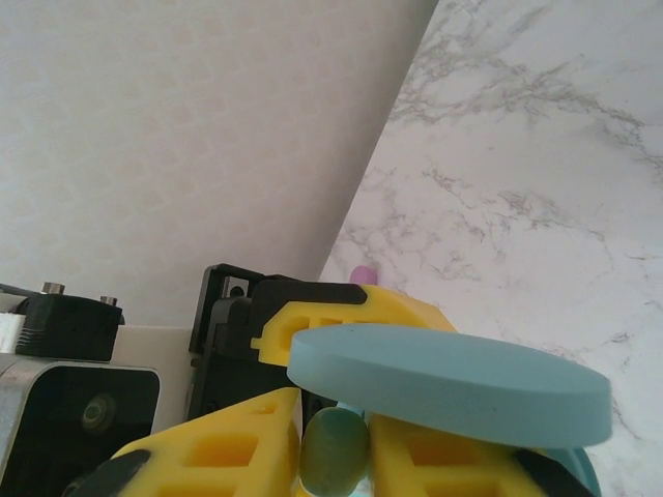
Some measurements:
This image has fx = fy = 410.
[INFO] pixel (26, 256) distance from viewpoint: 0.554 m
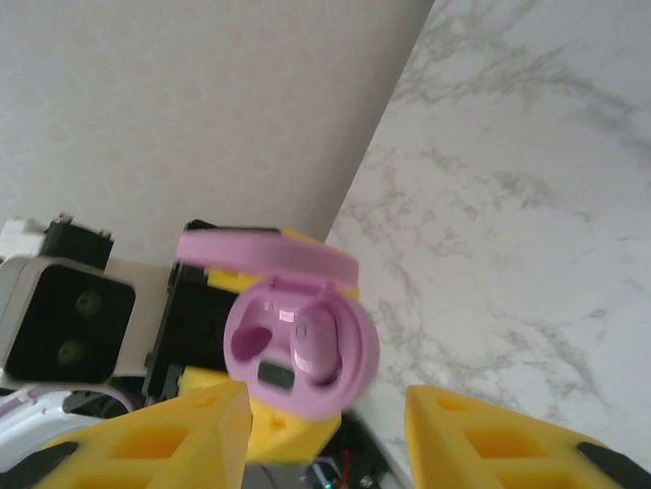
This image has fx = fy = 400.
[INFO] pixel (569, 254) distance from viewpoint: 0.394 m
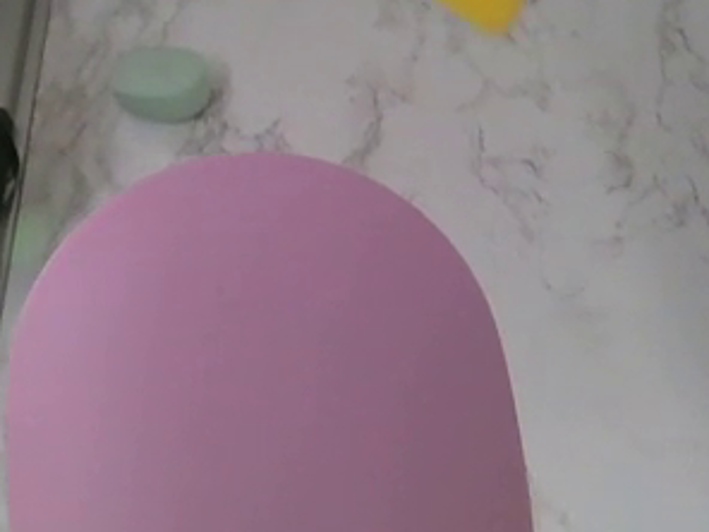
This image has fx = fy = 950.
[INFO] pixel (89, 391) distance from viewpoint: 0.071 m
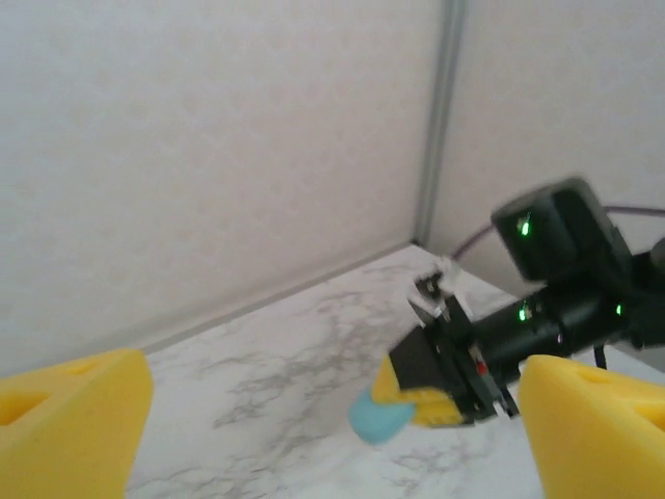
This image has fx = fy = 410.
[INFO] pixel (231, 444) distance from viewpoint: 0.464 m
